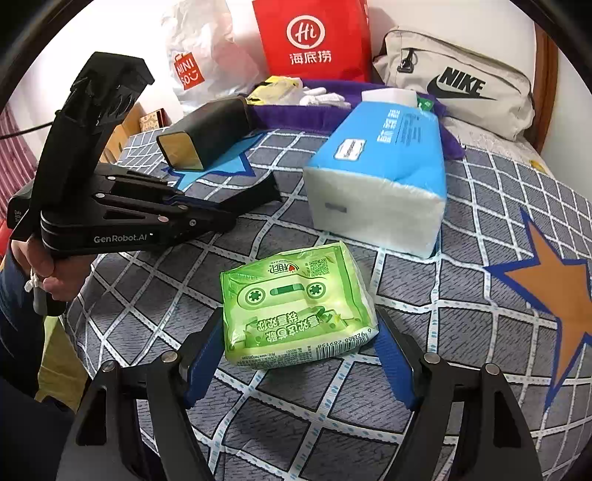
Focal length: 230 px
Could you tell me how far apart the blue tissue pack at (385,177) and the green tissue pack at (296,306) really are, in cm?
8.2 cm
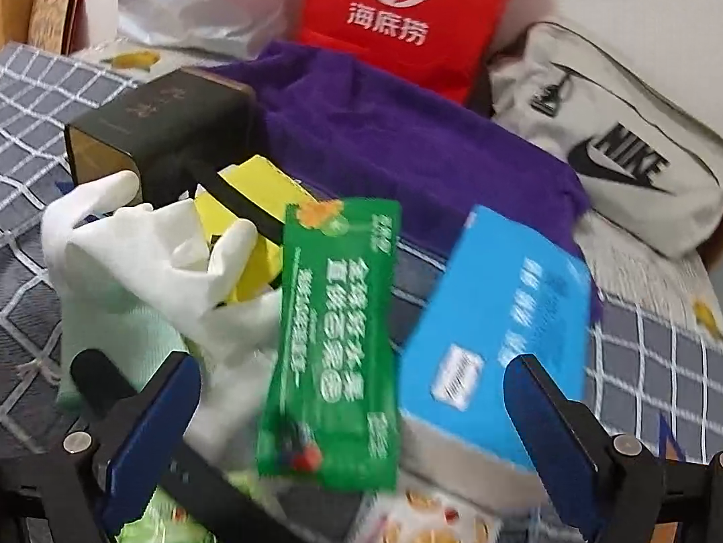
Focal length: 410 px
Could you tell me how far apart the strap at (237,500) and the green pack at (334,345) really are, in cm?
7.0 cm
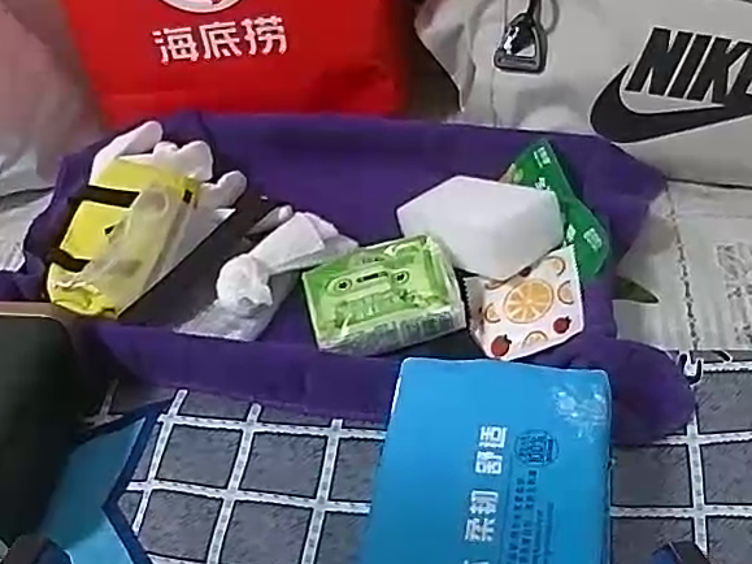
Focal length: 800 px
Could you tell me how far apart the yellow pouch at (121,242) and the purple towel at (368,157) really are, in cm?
17.5 cm
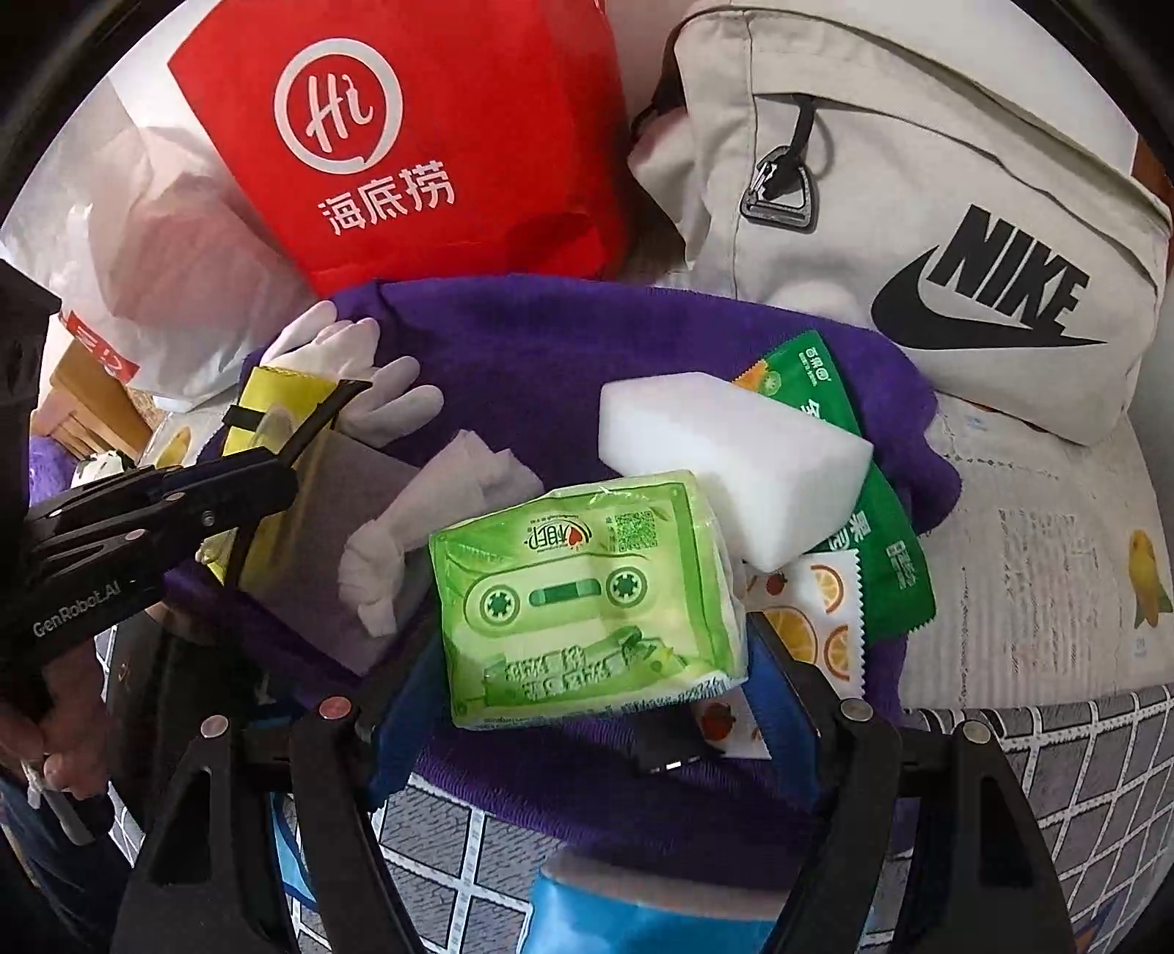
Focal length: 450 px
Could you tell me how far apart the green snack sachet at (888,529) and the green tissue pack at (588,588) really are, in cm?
9.2 cm
